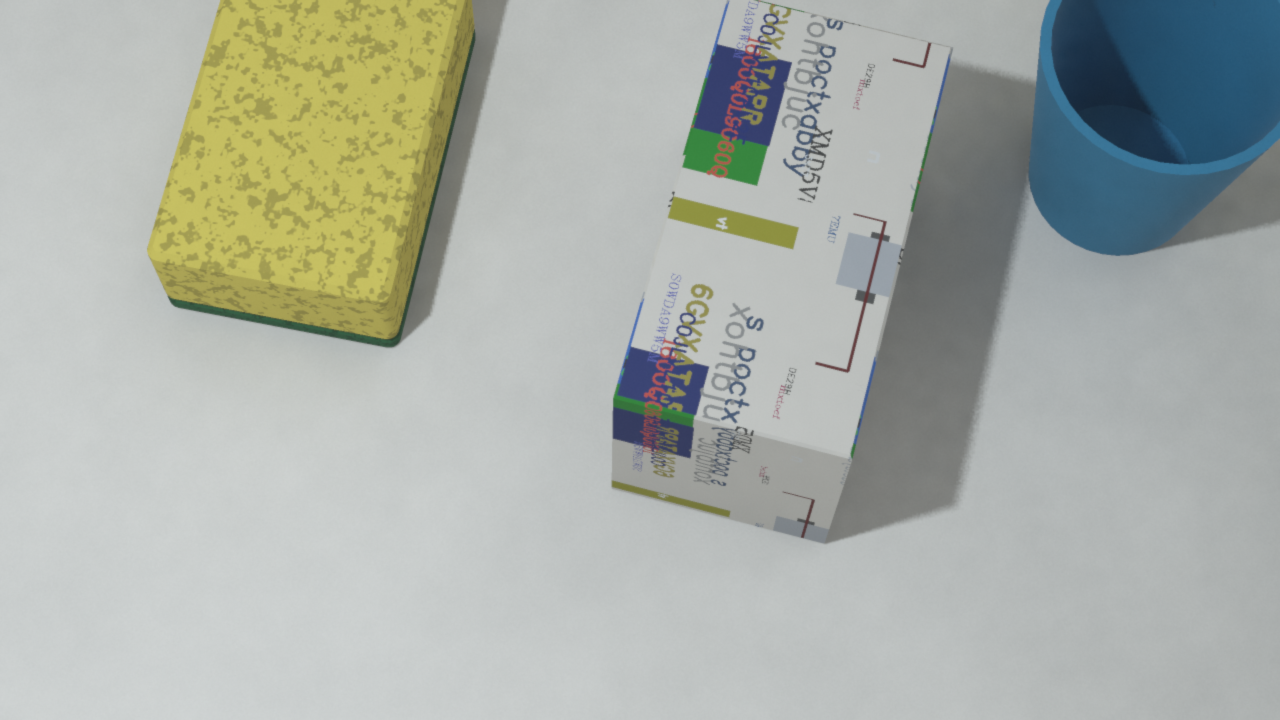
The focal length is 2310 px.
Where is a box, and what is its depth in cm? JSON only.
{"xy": [776, 268], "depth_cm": 59.3}
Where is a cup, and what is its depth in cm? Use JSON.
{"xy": [1151, 109], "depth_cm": 69.0}
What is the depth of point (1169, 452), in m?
0.660
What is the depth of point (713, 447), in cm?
59.6
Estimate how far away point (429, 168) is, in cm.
66.0
